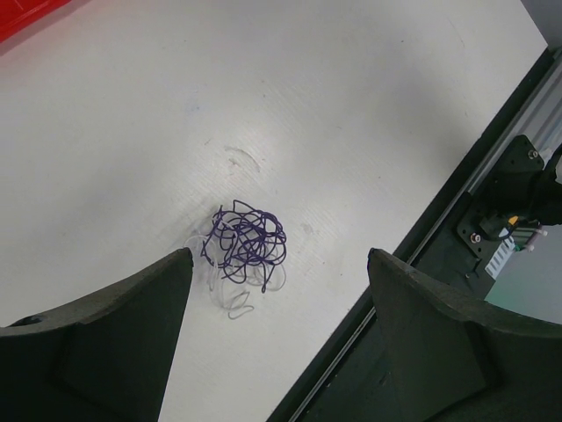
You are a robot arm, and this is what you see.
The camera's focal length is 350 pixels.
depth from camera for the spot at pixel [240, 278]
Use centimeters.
The distance between the lens and the spot at pixel [240, 278] is 38.9 cm.
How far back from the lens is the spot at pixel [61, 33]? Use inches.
The spot at pixel [61, 33] appears at a camera distance of 12.8 in.
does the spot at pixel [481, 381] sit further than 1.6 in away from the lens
yep
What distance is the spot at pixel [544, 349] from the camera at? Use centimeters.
Measured from the camera, the spot at pixel [544, 349] is 4.9 cm away.
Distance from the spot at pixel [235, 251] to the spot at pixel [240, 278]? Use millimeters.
The distance from the spot at pixel [240, 278] to the spot at pixel [235, 251] is 30 mm.
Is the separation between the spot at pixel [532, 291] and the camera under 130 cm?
yep
